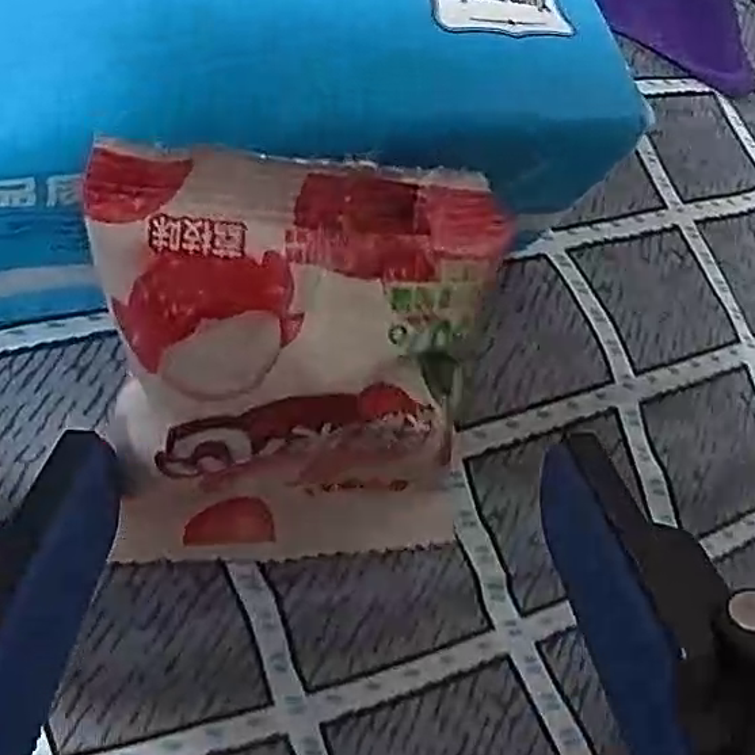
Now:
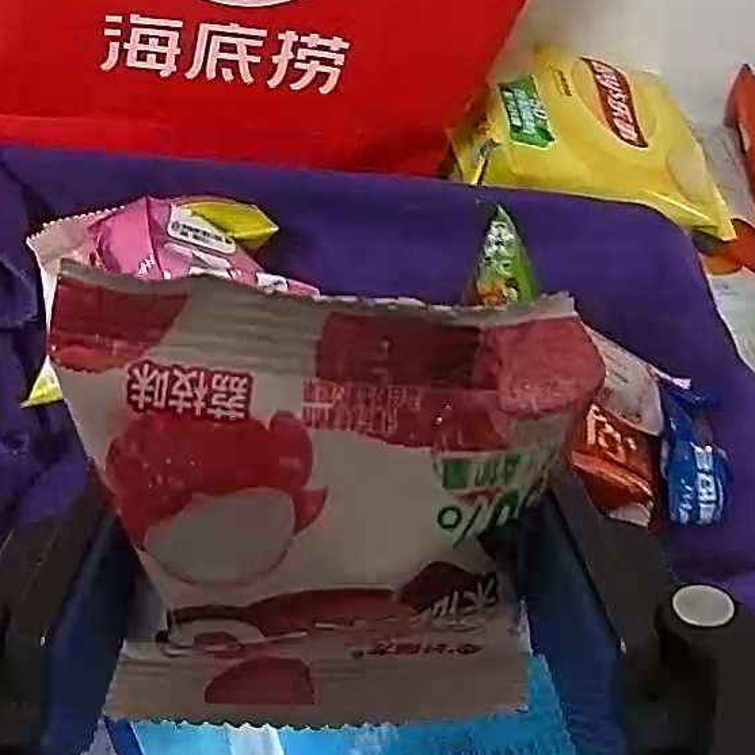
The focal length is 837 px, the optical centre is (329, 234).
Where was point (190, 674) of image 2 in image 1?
on the gripper
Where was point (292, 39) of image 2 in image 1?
out of view
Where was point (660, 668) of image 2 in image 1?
on the gripper
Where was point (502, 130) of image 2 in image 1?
out of view
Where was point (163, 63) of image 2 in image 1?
out of view
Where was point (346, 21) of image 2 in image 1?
out of view
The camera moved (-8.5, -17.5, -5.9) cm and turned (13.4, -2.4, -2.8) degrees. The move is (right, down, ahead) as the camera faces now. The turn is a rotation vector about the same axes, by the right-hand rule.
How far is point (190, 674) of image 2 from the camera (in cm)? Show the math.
In image 1: it moves with the camera, so can't triangulate
Depth by eye ~ 10.3 cm
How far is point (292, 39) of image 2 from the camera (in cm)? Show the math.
In image 1: out of view, so can't triangulate
Depth by eye ~ 31.4 cm
